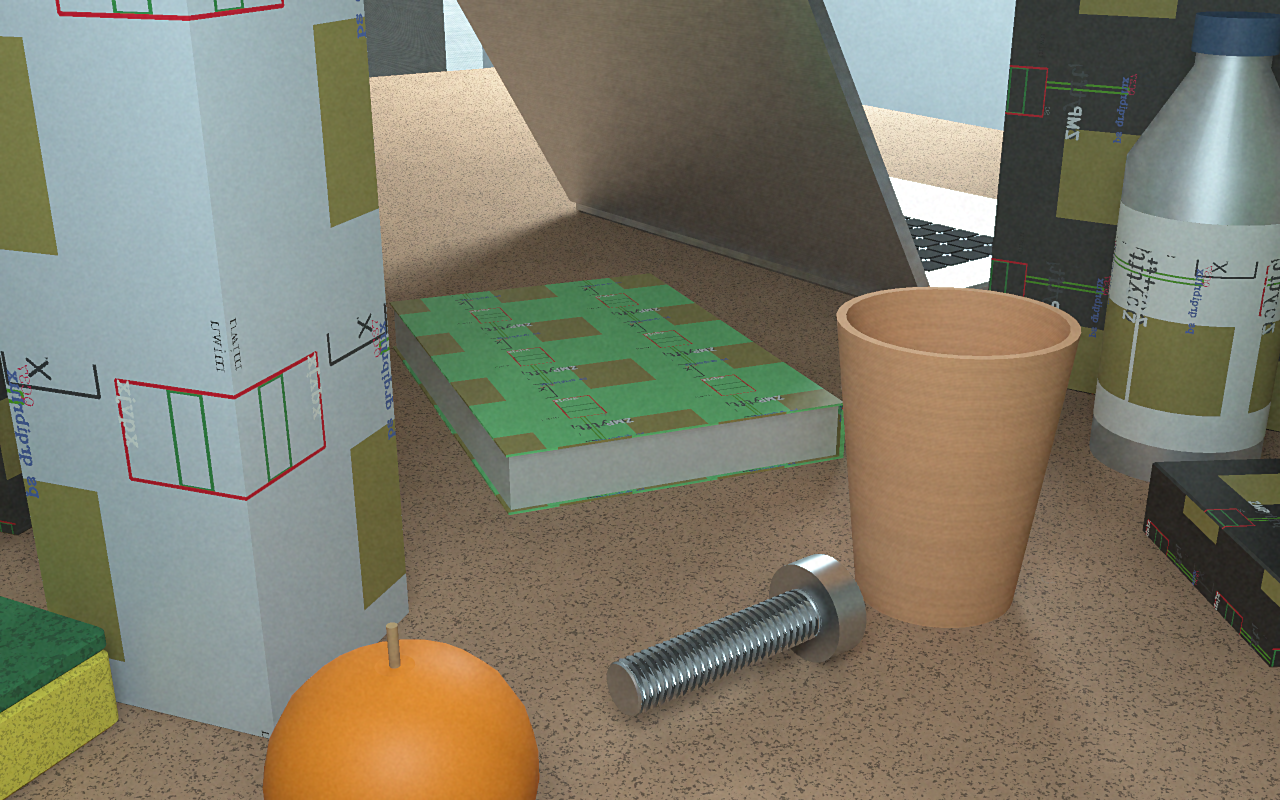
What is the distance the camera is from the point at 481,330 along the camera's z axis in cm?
62.0

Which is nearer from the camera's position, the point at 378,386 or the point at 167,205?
the point at 167,205

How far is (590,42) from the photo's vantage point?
0.77 metres

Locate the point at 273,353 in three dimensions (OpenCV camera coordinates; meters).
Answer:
(-0.094, -0.012, 0.338)

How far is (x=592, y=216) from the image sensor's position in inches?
37.05

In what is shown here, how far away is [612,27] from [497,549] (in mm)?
377

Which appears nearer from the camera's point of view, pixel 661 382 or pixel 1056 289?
pixel 661 382

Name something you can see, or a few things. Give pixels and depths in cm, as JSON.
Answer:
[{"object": "bottle", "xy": [1197, 263], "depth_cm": 48.4}, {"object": "laptop", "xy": [728, 138], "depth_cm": 73.3}]

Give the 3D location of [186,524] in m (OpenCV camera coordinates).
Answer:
(-0.118, 0.032, 0.345)

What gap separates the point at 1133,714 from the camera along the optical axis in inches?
14.69

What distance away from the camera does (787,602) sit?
38.8 centimetres

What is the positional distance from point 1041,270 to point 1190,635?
23.3 centimetres

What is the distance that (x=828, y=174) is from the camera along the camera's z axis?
2.250 feet

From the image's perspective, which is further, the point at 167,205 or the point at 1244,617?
the point at 1244,617

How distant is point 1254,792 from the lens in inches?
13.42

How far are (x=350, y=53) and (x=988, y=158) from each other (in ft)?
2.88

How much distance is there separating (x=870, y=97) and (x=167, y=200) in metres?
3.31

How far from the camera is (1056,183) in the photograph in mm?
588
